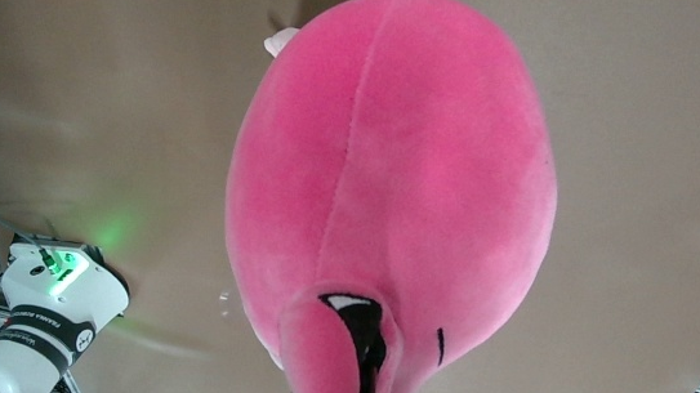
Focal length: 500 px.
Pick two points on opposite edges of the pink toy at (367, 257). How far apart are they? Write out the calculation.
Physical span: about 10.9 cm
Endpoints: (240, 292), (553, 208)
Span in pixels = sqrt((553 - 240)^2 + (292 - 208)^2) = 324 px
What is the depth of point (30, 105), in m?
0.659
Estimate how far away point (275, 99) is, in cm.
16.3
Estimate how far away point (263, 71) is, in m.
0.552
